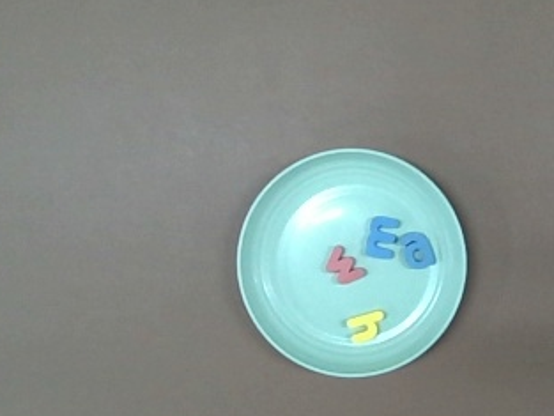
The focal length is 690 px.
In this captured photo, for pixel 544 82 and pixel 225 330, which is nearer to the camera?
pixel 544 82

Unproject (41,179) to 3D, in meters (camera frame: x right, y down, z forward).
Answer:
(-0.214, -0.025, 0.669)

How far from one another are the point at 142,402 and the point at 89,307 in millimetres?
102

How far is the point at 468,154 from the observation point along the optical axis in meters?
0.598

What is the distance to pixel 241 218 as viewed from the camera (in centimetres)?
63.6

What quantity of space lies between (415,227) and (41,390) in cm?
38.3

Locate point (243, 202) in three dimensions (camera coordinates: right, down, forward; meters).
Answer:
(-0.029, -0.004, 0.635)

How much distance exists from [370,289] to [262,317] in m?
0.099

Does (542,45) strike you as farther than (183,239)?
No

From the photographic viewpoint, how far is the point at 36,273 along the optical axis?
2.203 ft

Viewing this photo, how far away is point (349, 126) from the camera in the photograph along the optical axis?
24.28 inches

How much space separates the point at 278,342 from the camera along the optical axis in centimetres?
61.0

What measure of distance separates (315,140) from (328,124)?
0.018 metres

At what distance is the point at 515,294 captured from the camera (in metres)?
0.592

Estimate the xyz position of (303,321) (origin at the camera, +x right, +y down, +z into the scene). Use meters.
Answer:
(0.025, 0.103, 0.621)

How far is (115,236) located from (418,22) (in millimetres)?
336

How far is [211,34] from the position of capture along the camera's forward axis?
63.8 cm

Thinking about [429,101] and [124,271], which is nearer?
[429,101]

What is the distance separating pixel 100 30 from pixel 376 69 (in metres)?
0.253

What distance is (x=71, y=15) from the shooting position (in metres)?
0.661

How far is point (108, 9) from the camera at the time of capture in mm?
655
